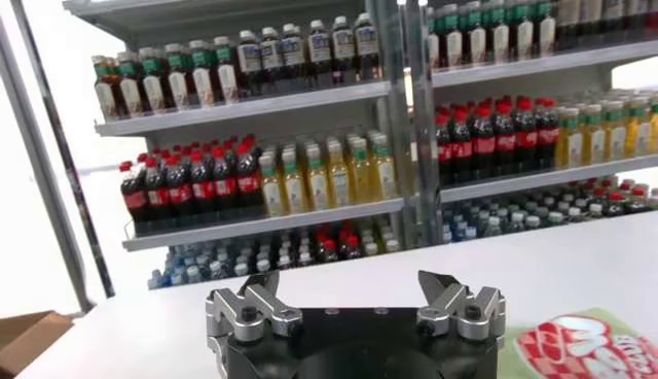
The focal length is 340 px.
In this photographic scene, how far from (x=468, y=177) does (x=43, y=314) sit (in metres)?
2.172

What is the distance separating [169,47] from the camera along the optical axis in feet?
3.254

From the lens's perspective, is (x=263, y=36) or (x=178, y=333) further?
(x=263, y=36)

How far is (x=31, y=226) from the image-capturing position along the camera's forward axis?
5.696 ft

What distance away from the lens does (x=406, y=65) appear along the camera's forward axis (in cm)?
89.8

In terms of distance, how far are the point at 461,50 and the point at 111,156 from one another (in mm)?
1585

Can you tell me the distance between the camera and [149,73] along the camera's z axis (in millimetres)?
995

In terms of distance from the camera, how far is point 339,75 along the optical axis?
3.403ft

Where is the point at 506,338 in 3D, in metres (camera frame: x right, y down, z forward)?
(0.177, 0.143, 0.336)

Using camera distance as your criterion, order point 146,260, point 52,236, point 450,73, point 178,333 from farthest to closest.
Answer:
point 52,236 → point 146,260 → point 450,73 → point 178,333

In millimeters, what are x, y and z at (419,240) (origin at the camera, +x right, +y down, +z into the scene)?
(279, 139, 1039)

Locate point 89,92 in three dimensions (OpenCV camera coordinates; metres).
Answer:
(-1.080, -0.462, 1.518)

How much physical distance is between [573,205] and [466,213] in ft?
1.232

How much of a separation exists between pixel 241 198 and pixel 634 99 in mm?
1317

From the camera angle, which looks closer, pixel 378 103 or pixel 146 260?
pixel 378 103

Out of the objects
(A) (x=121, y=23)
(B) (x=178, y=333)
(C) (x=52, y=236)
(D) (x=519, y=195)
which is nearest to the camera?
(B) (x=178, y=333)

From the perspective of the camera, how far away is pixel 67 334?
454 millimetres

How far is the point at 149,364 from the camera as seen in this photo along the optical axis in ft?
1.227

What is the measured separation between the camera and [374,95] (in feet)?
3.319

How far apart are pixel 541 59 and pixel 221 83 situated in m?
0.964

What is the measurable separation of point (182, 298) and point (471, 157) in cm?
93.6

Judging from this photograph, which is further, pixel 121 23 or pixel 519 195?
pixel 519 195

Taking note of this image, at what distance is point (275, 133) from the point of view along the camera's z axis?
1.353 m
